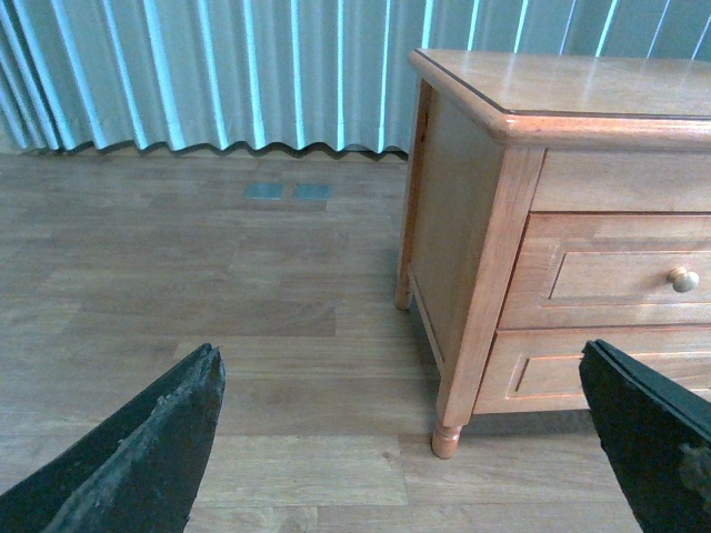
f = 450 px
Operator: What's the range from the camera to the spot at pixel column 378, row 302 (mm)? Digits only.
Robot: 994
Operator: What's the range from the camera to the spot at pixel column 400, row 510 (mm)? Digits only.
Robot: 600
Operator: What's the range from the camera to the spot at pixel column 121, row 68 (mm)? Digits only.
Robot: 1546
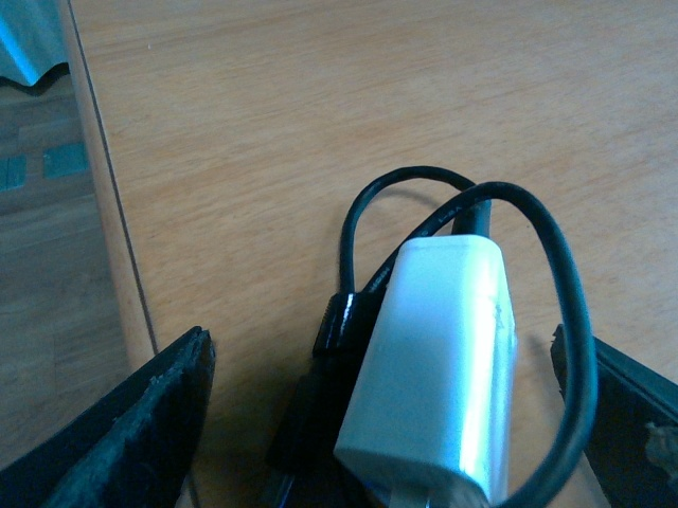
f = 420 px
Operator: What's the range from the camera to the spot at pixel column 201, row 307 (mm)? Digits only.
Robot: 127
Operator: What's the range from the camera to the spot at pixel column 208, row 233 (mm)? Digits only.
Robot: 146
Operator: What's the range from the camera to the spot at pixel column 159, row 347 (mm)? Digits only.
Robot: 119
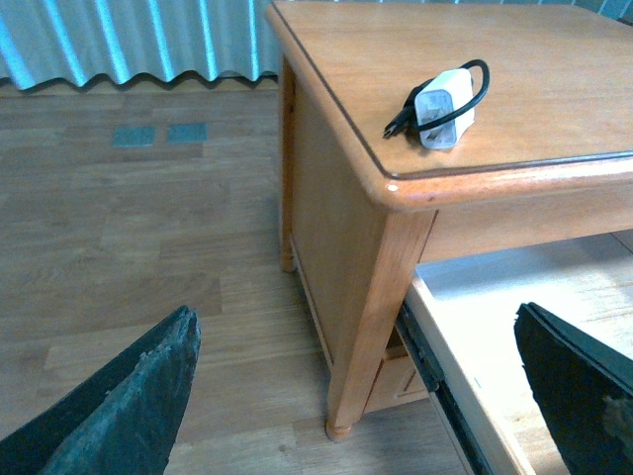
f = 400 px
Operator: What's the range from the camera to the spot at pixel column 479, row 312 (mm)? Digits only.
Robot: 426
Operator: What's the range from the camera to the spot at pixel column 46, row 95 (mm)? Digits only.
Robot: 1426
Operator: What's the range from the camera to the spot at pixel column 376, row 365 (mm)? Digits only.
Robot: 432
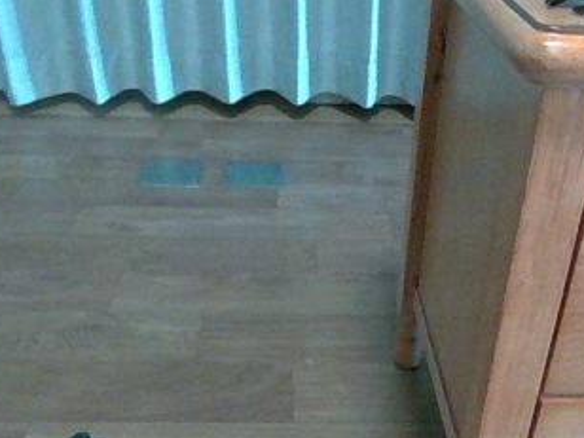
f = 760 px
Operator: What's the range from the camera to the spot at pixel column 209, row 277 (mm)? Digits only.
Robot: 1168
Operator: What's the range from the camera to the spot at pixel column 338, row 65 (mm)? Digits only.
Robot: 1838
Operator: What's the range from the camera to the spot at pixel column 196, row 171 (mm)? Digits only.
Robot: 1540
